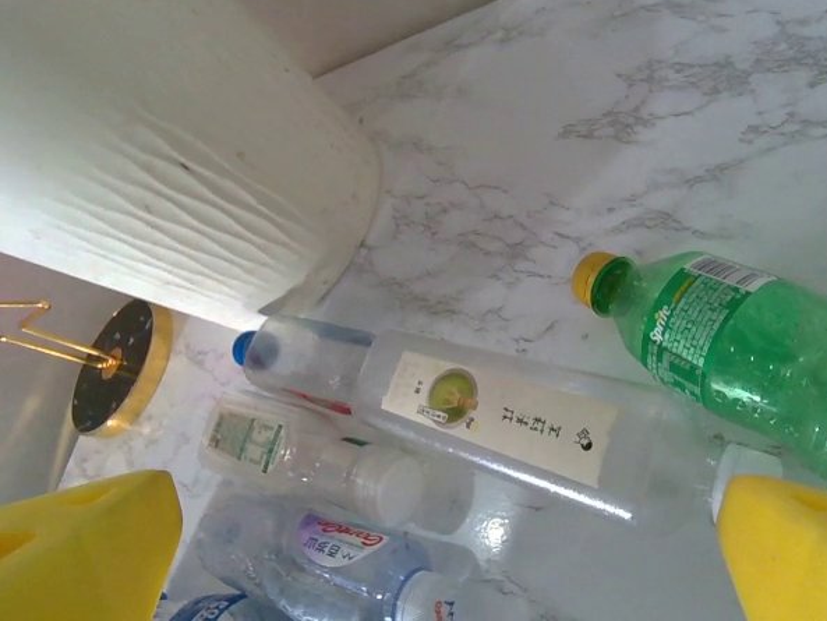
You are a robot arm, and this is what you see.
Suppose someone insists the green bottle seen at (788, 363) is not farther from the camera than the blue cap seen at (240, 342). Are they wrong or right?
Right.

If the camera's far clipping plane were pulled steadily inward, which of the blue cap seen at (240, 342) or the white cap seen at (428, 592) would get clipped first?
The blue cap.

To move the blue cap seen at (240, 342) farther from the frame's centre, would a left or right pan of the camera help?
Right.

If the white cap seen at (428, 592) is nudged a bit to the left in the camera view, does the horizontal gap between it and the blue cap seen at (240, 342) shrink?
Yes.

Would nudging the yellow cap seen at (593, 264) rightward in the camera's view give it more room from the white cap seen at (428, 592)?
Yes.

To move the yellow cap seen at (593, 264) farther from the middle of the picture, which way would it have to go, right or left?
Right.

